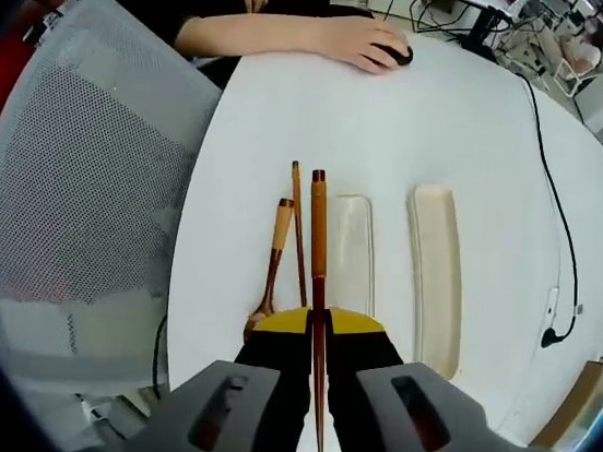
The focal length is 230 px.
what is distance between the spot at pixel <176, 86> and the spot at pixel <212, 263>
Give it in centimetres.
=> 23.5cm.
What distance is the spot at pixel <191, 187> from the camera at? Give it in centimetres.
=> 26.8cm.
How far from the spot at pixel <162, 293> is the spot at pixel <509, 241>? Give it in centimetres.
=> 48.9cm.
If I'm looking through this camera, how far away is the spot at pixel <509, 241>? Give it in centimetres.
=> 22.0cm.
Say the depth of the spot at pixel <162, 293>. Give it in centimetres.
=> 27.6cm.
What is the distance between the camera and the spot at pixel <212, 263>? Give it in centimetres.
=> 25.3cm.
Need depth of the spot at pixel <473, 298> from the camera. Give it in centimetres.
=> 21.8cm.
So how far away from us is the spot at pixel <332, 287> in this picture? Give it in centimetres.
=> 23.7cm.
